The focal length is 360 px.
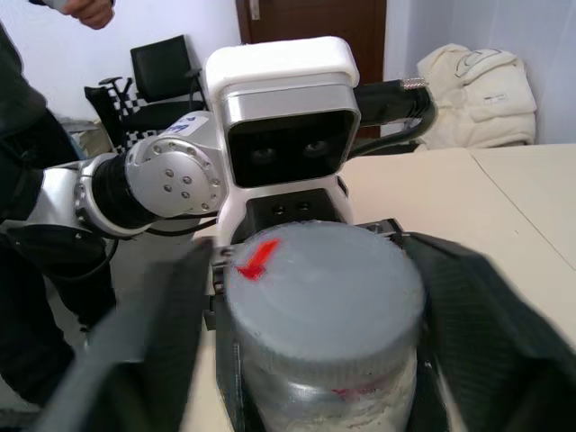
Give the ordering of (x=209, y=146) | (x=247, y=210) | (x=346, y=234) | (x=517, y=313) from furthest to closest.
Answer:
(x=209, y=146) > (x=247, y=210) > (x=346, y=234) > (x=517, y=313)

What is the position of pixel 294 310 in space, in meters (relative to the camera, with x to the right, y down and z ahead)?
(0.003, 0.020, 0.074)

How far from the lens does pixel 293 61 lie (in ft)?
0.341

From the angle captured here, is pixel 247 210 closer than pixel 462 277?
No

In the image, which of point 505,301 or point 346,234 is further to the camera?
point 346,234

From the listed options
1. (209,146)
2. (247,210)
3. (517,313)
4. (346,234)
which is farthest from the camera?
(209,146)

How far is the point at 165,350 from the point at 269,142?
67 millimetres

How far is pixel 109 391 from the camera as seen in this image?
0.204 ft

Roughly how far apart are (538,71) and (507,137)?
0.595 ft

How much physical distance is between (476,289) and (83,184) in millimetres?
266

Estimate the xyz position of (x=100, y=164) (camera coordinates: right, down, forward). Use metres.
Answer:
(-0.136, -0.038, 0.264)

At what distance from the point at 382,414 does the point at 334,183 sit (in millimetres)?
89

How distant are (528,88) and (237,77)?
3.437 ft

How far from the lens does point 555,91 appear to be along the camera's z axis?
0.834 meters

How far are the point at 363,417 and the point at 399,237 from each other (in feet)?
0.193

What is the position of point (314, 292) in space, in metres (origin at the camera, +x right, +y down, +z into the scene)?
(0.007, 0.017, 0.077)

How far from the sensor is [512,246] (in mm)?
388

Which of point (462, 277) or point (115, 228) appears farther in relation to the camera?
point (115, 228)

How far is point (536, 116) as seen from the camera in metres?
0.894

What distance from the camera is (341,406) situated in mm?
73

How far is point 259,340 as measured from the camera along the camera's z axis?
70mm

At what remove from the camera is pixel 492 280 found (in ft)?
0.225

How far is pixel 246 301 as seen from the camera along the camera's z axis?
0.076m
